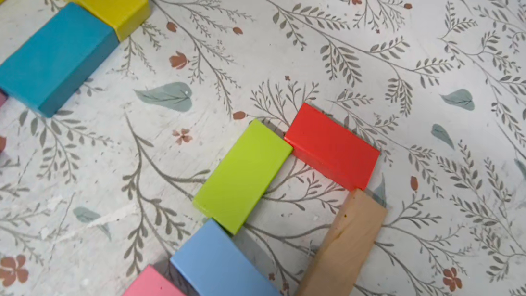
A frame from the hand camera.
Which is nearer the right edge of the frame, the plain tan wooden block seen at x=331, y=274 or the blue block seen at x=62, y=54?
the plain tan wooden block
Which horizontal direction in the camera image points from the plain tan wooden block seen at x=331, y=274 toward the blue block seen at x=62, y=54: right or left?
left
